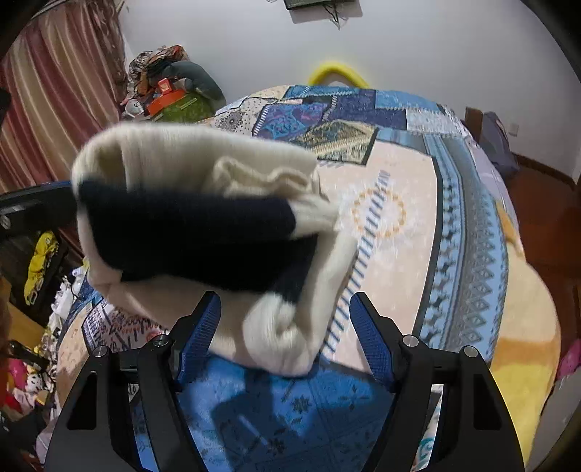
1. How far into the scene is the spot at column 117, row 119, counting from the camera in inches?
50.1 inches
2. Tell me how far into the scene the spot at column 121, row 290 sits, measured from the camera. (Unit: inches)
6.2 inches
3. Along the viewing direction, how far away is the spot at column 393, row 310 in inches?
6.4 inches
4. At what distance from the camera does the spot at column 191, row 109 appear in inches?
53.0 inches
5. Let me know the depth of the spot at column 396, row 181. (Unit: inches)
8.6 inches
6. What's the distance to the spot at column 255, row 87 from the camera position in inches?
51.7 inches
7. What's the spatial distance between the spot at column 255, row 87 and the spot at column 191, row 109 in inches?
19.2 inches
